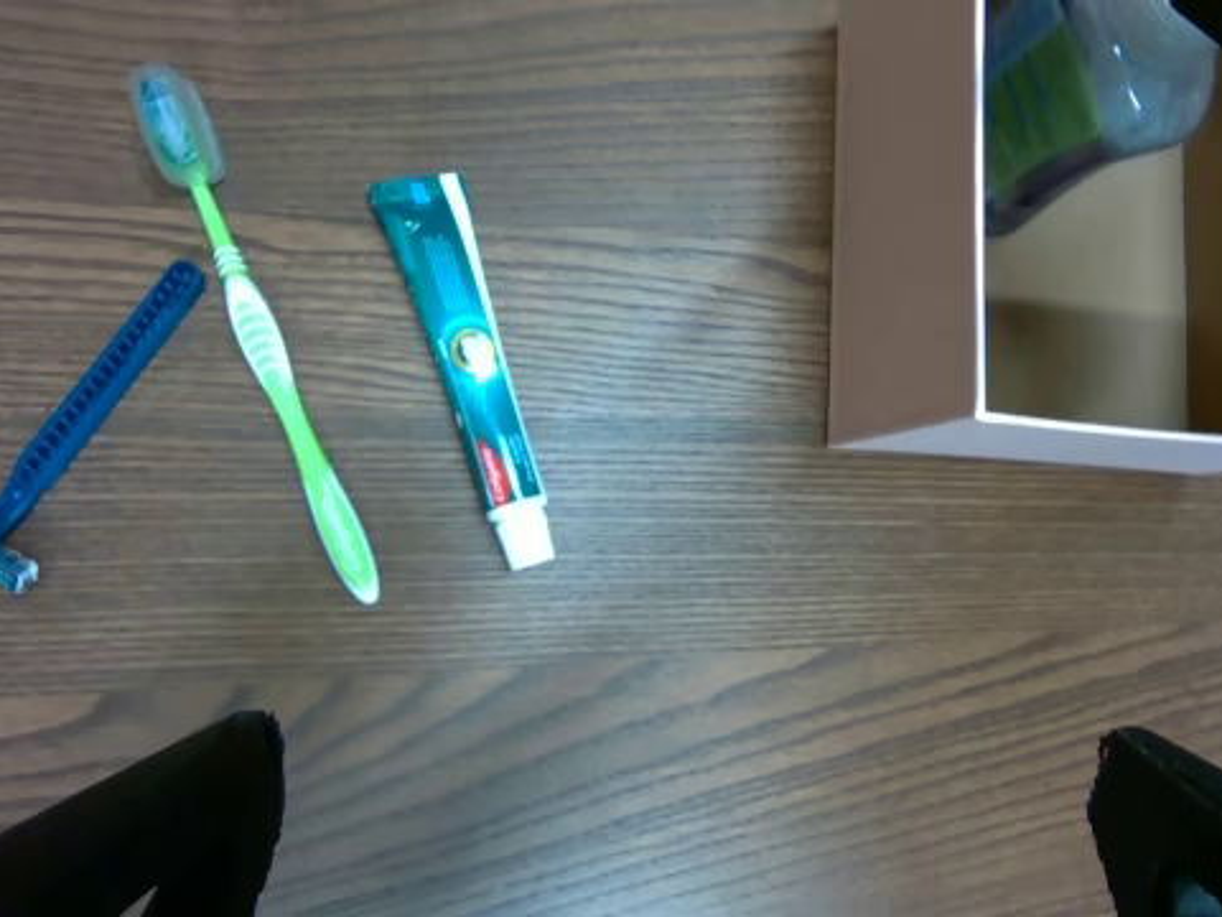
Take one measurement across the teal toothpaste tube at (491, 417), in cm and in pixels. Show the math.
Physical size ≈ 14.3 cm
Edges: (412, 179), (540, 561)
Apparent size = √((540 - 412)² + (561 - 179)²) = 403 px
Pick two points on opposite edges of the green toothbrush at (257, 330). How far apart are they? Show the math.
Physical size ≈ 18.6 cm
Edges: (150, 63), (366, 603)
Apparent size = √((366 - 150)² + (603 - 63)²) = 582 px
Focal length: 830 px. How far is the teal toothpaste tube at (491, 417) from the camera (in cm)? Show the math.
Depth = focal length × physical size / apparent size = 830 × 14.3 / 403 = 29.5 cm
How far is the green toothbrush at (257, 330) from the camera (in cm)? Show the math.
Depth = focal length × physical size / apparent size = 830 × 18.6 / 582 = 26.5 cm
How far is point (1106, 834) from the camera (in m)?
0.09
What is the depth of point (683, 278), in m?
0.33
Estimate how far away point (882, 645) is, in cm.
33.6
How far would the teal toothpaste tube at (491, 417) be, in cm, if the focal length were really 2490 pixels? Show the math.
Depth = focal length × physical size / apparent size = 2490 × 14.3 / 403 = 88.4 cm
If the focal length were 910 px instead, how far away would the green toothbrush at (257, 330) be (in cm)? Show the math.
Depth = focal length × physical size / apparent size = 910 × 18.6 / 582 = 29.1 cm
